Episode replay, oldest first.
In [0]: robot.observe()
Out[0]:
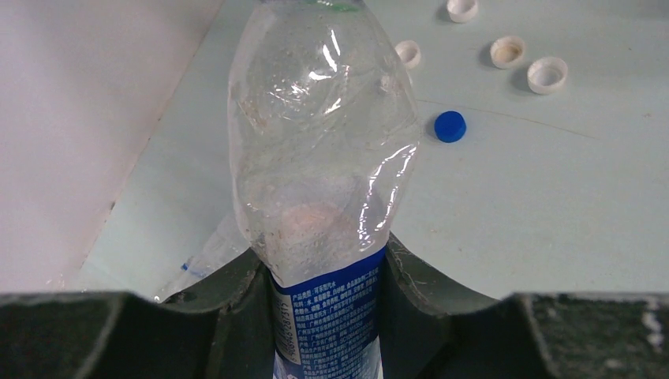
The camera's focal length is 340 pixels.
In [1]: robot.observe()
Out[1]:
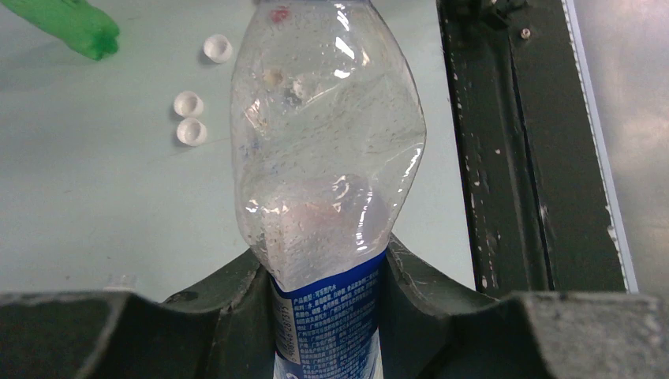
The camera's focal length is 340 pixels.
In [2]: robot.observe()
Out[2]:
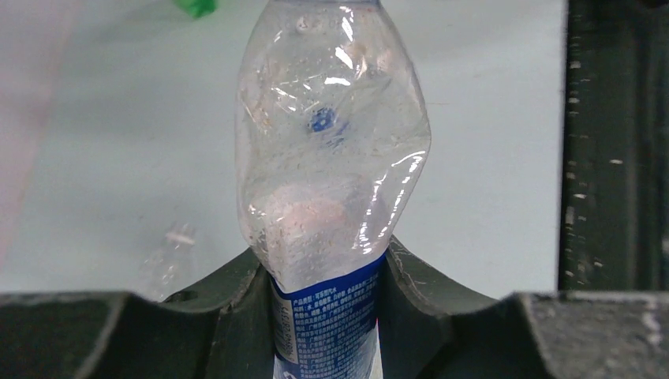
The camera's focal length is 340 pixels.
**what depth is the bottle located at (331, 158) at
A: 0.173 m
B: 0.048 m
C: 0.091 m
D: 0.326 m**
C

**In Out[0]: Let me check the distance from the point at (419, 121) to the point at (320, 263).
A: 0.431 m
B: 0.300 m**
B

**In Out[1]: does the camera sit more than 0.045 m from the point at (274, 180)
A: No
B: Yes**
B

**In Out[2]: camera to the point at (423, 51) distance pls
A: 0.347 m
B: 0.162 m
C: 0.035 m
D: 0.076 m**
A

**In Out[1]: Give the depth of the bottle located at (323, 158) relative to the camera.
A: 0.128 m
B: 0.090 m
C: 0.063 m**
B

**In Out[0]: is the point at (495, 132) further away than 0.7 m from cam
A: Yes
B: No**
B

